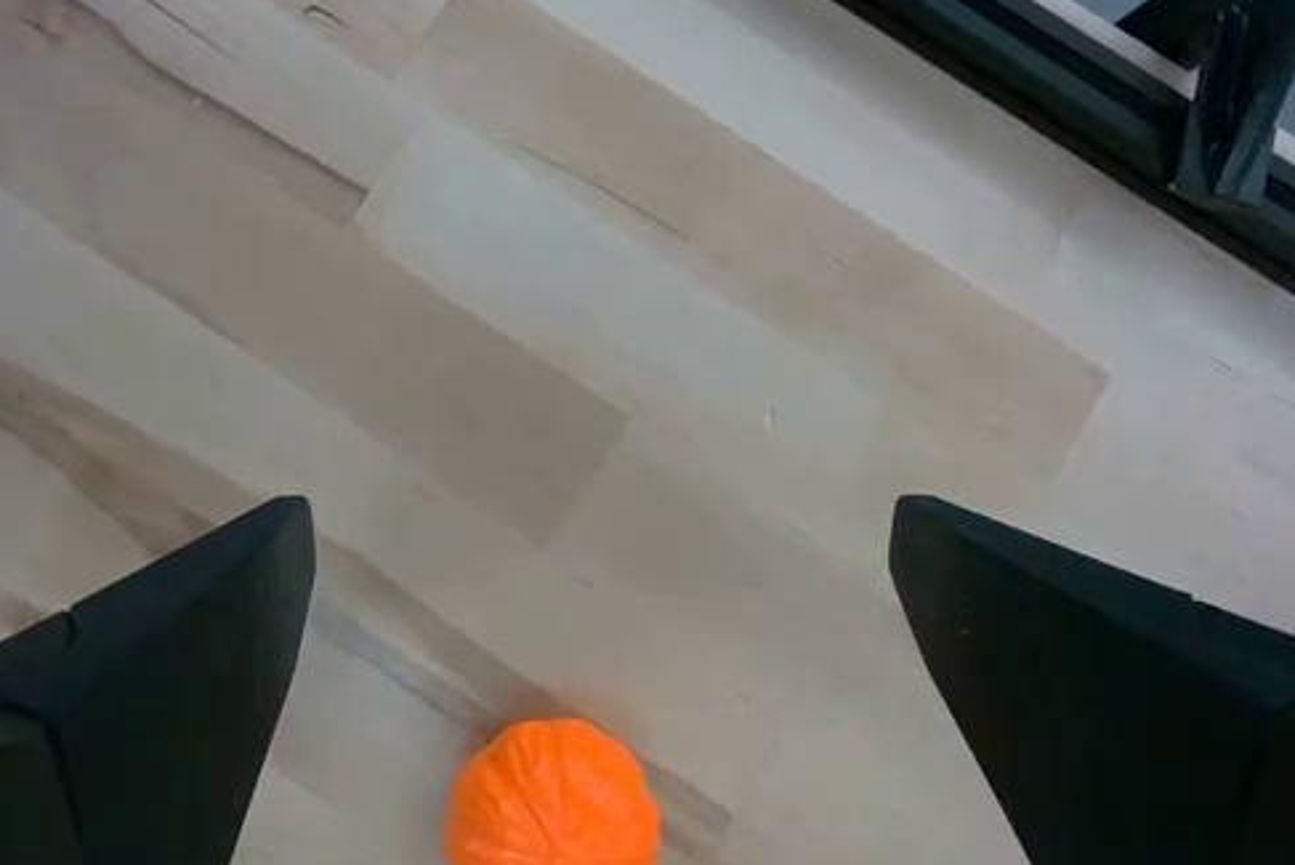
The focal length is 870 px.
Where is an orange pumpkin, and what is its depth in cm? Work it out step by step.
Pixel: (554, 810)
Edge pixels: (456, 793), (650, 793)
Span in pixels = 650 − 456 = 194 px
Physical span ≈ 4.7 cm
Depth = focal length × physical span / span in pixels = 870 × 4.7 / 194 = 21.1 cm
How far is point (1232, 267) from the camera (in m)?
0.26
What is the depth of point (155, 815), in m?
0.07
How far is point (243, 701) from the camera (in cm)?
8.4
